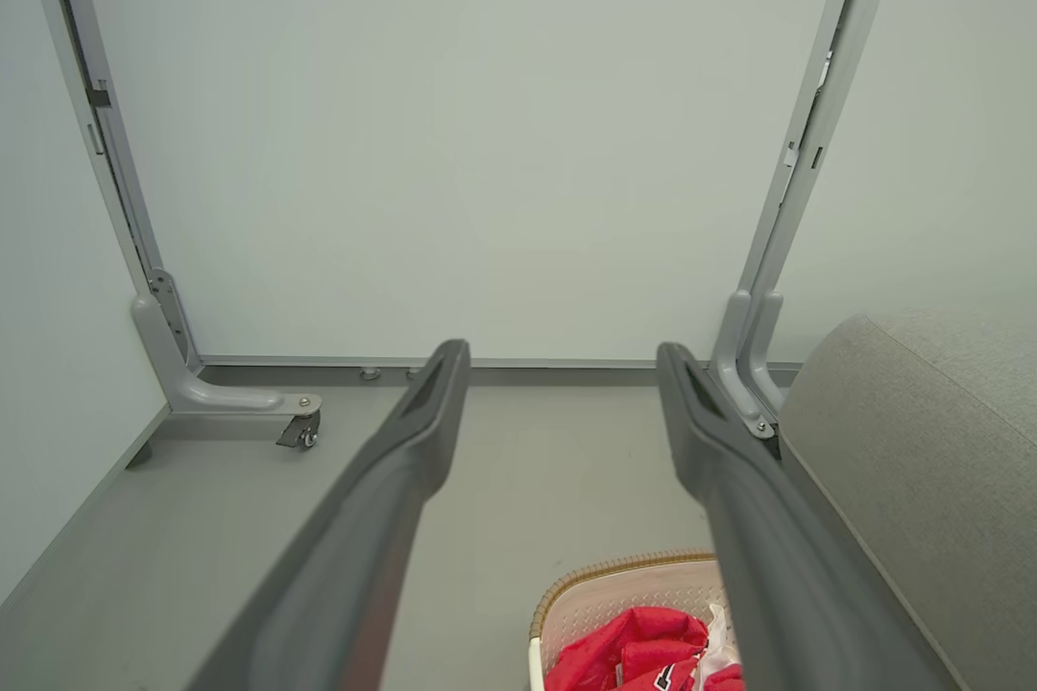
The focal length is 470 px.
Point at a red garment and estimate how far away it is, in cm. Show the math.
Location: (652, 639)
Edges: (564, 649), (704, 649)
Size in pixels = 704 - 564 = 140 px
Physical size: about 13.5 cm
Depth = focal length * physical size / size in pixels = 470 * 13.5 / 140 = 45.3 cm
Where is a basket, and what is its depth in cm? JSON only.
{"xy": [665, 579], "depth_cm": 48.5}
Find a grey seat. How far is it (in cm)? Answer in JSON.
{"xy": [973, 420], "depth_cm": 45.7}
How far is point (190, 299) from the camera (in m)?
0.734
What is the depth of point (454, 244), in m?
0.750
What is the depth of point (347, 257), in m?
0.737
